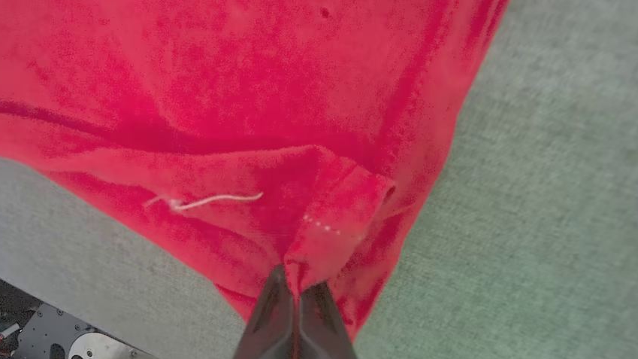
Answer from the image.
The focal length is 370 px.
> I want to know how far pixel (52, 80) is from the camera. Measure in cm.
about 11.2 centimetres
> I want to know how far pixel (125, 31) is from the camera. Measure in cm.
about 10.2 centimetres
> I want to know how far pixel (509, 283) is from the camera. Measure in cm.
about 10.2 centimetres
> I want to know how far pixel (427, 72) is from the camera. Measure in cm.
about 8.9 centimetres
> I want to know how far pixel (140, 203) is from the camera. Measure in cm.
about 11.5 centimetres
